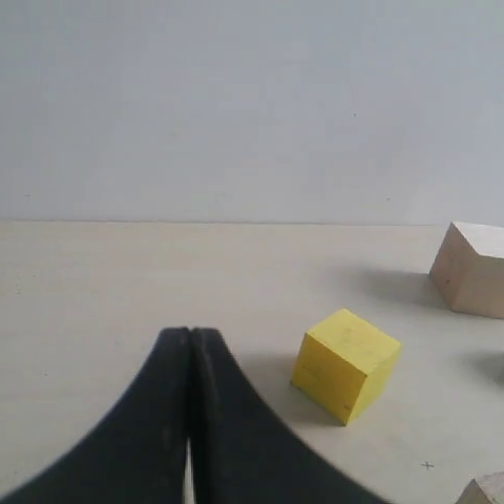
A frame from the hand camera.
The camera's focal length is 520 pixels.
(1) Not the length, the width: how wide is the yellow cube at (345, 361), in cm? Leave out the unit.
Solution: 8.5
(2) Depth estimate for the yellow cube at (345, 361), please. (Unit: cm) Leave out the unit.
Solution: 41.5
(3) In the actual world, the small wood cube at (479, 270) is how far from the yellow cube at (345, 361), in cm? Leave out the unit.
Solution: 25.0
